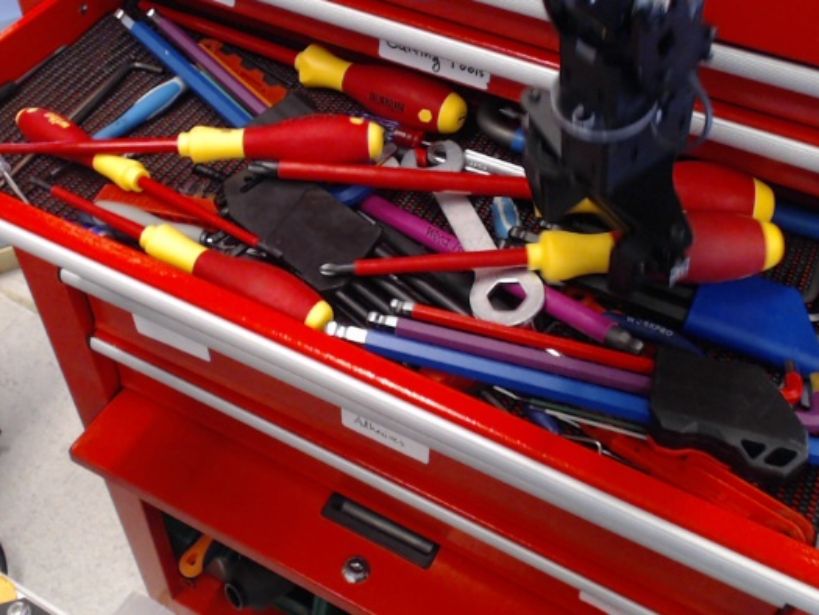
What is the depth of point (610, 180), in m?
0.378
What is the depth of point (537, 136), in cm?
42.6
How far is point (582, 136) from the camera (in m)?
0.355
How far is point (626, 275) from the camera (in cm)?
40.1
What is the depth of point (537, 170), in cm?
42.5
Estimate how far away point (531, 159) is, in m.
0.426
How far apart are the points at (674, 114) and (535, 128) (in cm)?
6.7
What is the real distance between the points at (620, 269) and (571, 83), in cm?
9.3
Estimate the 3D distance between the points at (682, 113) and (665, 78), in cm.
4.8
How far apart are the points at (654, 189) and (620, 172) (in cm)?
2.3
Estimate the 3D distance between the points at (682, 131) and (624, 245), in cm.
5.3
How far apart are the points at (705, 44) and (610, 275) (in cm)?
12.0
